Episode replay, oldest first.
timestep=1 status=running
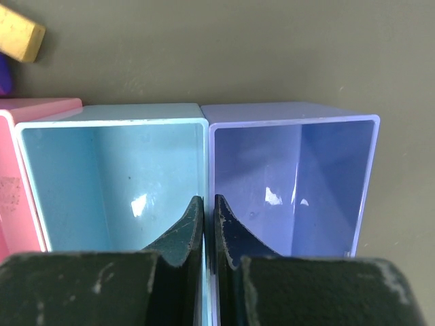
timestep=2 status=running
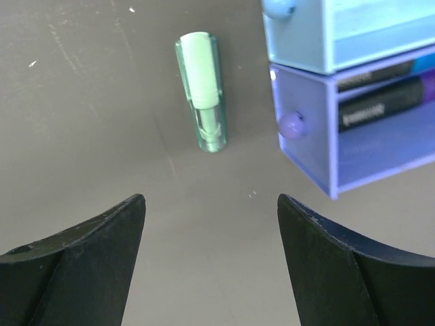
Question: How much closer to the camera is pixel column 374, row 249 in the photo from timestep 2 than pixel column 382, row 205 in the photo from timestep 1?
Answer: 13.4 cm

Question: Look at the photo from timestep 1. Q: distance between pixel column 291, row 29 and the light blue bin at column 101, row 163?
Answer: 14.7 cm

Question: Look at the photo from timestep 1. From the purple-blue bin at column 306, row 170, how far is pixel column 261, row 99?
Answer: 5.6 cm

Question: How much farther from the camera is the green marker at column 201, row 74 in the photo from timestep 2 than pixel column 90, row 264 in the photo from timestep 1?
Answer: 14.5 cm

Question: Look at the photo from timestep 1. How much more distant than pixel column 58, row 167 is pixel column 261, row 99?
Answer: 4.9 cm

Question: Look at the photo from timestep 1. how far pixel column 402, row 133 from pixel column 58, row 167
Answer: 22.4 cm

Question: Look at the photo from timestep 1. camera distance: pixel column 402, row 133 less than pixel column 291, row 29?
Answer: No

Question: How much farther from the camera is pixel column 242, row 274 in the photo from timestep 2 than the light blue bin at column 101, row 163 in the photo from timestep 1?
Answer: 11.0 cm

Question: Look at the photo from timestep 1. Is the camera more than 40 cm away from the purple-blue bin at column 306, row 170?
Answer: No

